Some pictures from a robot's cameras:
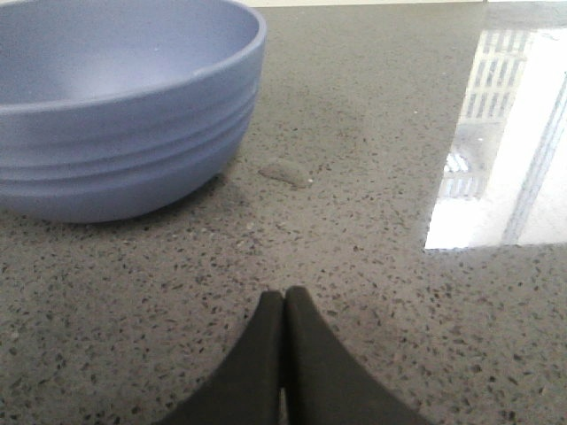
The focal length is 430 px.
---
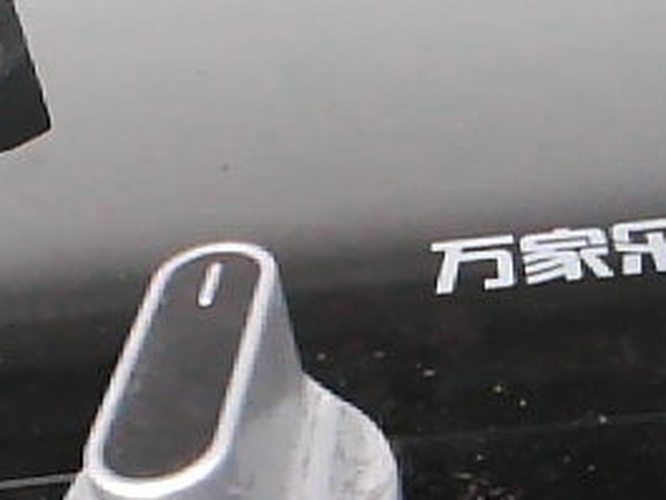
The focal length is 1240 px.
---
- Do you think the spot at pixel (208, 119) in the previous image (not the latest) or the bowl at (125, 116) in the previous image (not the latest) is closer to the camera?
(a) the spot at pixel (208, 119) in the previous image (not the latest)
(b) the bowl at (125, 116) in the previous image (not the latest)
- (b)
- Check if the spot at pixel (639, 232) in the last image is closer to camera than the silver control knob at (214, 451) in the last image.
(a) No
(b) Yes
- (a)
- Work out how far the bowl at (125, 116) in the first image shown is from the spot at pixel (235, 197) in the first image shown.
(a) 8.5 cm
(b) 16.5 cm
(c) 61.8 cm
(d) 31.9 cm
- (a)
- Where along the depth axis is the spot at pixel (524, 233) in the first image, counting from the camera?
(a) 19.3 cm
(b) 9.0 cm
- (a)
